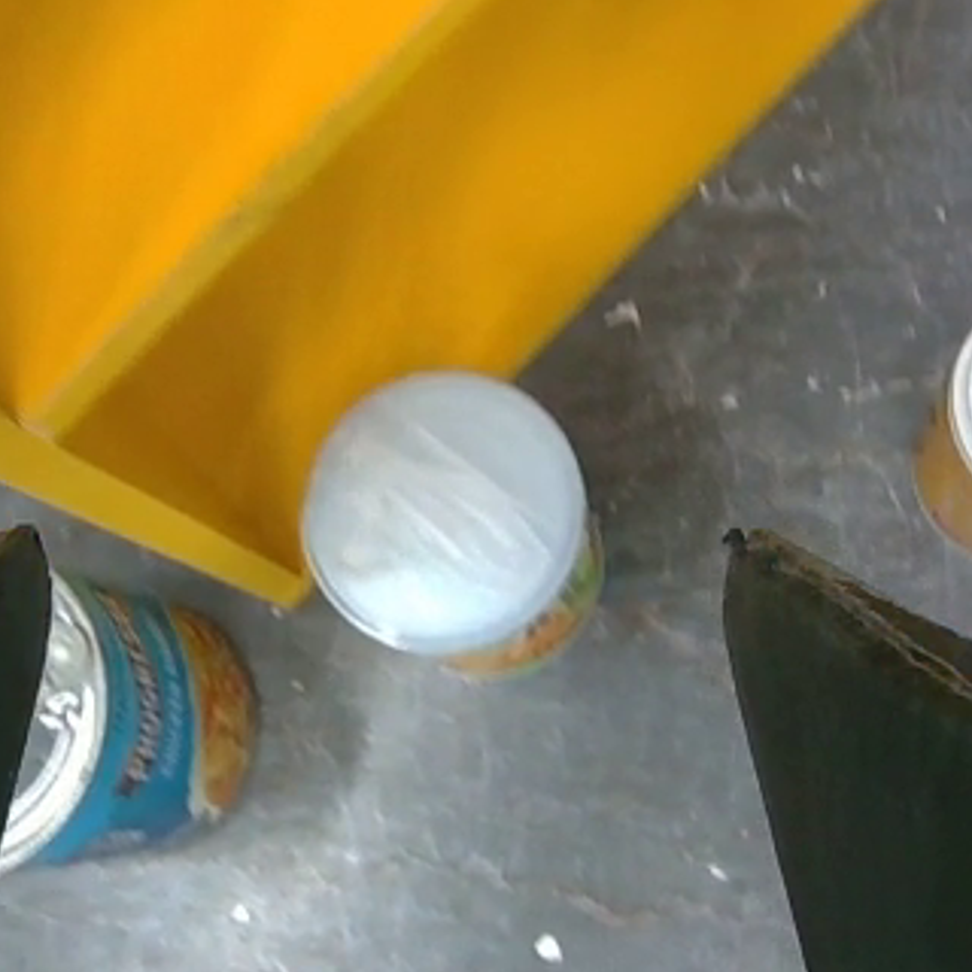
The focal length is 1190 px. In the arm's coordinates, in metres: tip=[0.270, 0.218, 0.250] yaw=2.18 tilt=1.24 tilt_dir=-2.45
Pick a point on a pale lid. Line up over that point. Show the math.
Pale lid: pixel (444, 493)
Spot straight below the gripper: (576, 736)
Error right in the picture ≈ -0.022 m
Error up in the picture ≈ 0.054 m
Picture right, in the arm's axes = (cos(yaw), sin(yaw)) = (cos(2.18), sin(2.18)) = (-0.572, 0.820)
Picture up, in the arm's axes = (-sin(yaw), cos(yaw)) = (-0.820, -0.572)
Move = error right × picture right + error up × picture up = -0.022 × (-0.572, 0.820) + 0.054 × (-0.820, -0.572) = (-0.032, -0.049) m
Goal = tip + move = (0.270, 0.218) + (-0.032, -0.049) = (0.238, 0.169) m
Length of the move = √((-0.032)² + (-0.049)²) = 0.059 m
Lined up before the move (within 0.02 m)? 0.059 ≥ 0.02, so no
